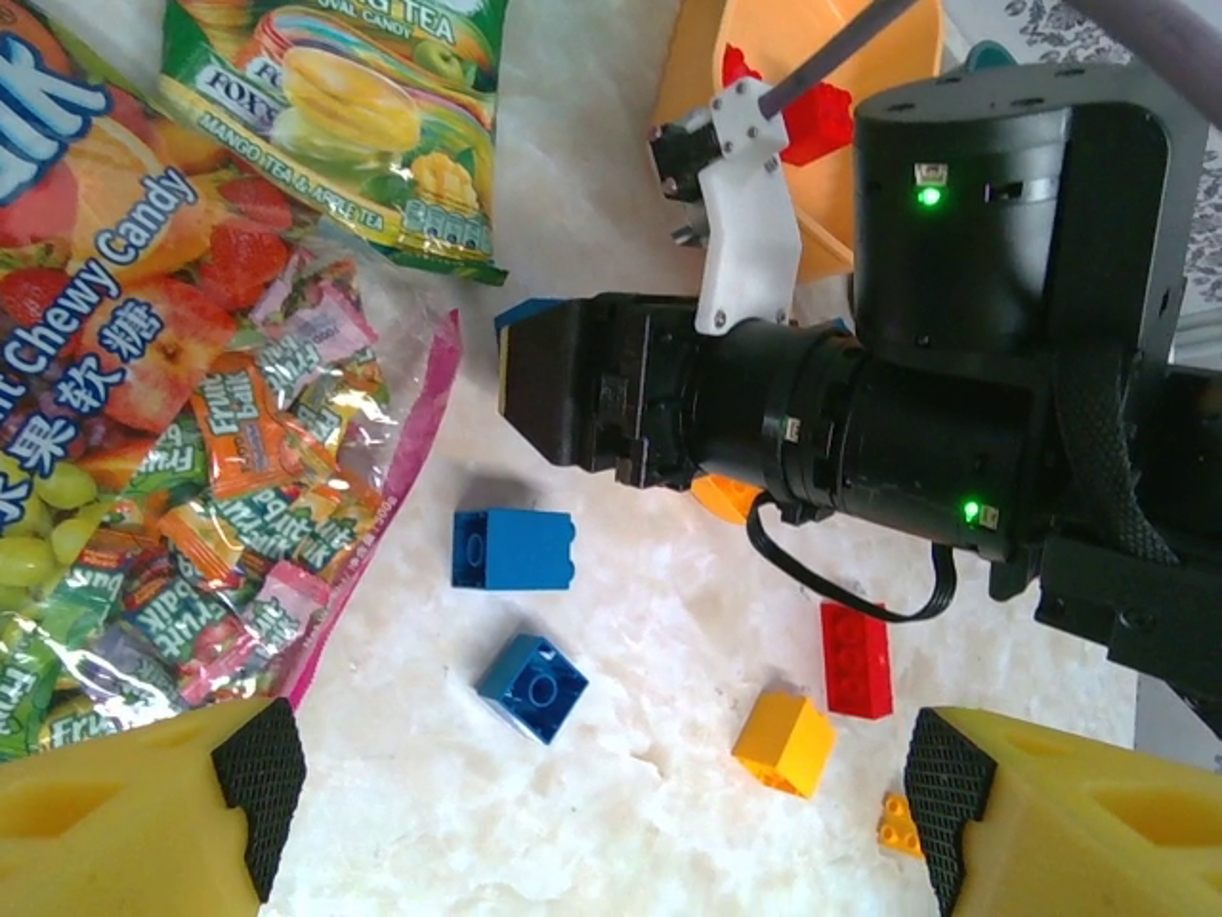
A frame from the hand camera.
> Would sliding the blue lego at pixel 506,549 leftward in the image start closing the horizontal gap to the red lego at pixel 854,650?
no
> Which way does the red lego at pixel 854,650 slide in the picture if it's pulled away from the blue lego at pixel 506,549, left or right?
right
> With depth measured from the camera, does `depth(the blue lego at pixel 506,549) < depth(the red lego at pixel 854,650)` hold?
yes
